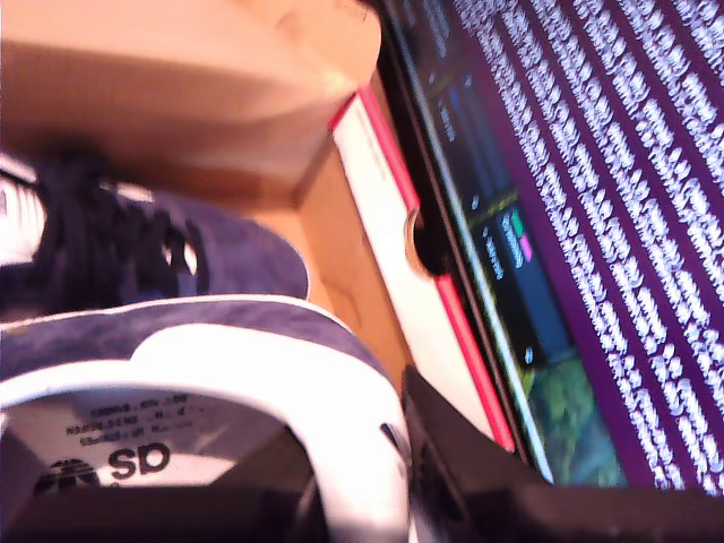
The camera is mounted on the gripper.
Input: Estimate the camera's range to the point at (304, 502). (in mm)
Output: 76
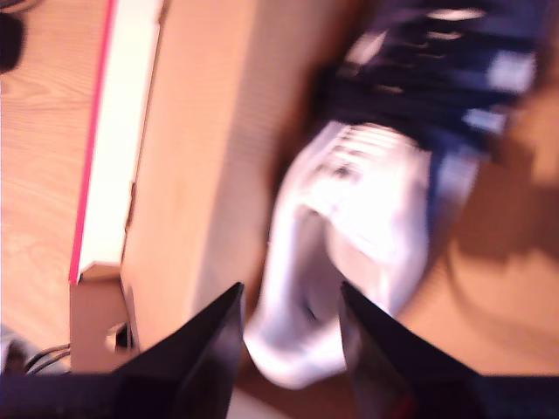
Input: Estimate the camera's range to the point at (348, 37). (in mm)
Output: 225
